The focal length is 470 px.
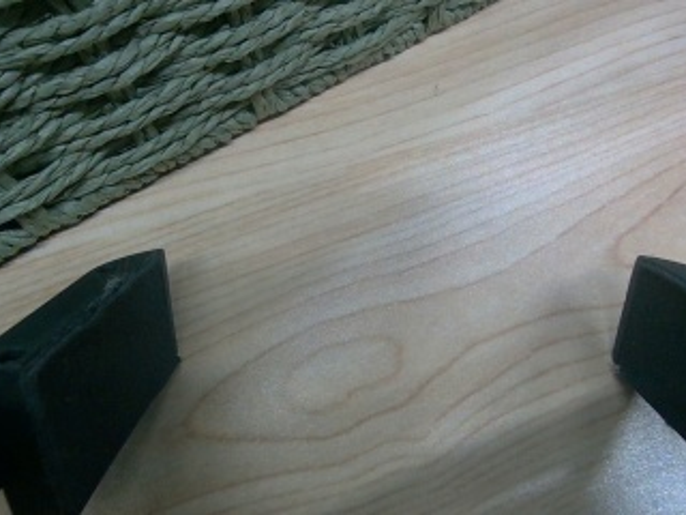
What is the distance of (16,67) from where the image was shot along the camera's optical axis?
0.256 ft

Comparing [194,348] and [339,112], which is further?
[339,112]

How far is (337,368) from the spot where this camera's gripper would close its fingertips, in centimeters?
2.7

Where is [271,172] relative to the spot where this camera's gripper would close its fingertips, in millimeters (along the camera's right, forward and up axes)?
(-29, 2, 28)

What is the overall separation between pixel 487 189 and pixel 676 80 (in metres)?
0.068

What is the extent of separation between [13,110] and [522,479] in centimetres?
11.4

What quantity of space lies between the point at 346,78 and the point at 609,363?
9.4 centimetres

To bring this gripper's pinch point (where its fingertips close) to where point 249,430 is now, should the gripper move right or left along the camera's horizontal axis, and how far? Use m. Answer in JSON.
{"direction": "left", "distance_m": 0.030}

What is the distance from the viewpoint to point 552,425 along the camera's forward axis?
0.089 meters

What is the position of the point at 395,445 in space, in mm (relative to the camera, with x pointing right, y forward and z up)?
(10, 88, -36)

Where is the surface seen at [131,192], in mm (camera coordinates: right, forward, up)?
(-51, 112, 16)

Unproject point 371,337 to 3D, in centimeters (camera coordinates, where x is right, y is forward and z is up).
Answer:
(0.6, 9.7, -1.7)

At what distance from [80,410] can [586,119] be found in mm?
129

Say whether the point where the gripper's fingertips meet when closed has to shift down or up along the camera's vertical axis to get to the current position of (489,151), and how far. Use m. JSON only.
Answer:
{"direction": "up", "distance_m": 0.034}

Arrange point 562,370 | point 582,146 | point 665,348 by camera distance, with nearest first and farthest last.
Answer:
point 665,348 < point 562,370 < point 582,146

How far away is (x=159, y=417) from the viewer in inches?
3.57

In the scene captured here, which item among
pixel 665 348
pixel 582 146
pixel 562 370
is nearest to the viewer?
pixel 665 348

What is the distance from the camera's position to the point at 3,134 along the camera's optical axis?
3.31 inches

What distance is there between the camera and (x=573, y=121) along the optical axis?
0.121 metres

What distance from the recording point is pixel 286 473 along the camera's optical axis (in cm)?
8.6

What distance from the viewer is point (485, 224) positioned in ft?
0.355

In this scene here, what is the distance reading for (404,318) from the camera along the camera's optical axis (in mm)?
99

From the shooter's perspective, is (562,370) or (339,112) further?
(339,112)

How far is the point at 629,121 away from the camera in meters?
0.121

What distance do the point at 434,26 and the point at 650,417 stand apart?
0.111 metres

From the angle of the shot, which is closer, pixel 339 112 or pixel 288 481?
pixel 288 481

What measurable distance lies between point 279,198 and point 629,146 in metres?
0.090
